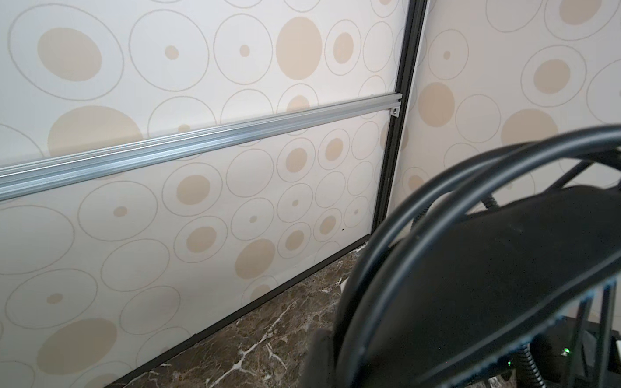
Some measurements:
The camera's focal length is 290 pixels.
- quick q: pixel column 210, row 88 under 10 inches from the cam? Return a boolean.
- false
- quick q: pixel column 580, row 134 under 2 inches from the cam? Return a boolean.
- false
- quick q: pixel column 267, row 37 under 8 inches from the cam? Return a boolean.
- false
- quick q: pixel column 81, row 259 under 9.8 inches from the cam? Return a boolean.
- false
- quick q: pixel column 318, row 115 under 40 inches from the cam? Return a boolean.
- true
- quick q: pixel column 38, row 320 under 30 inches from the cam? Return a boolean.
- true
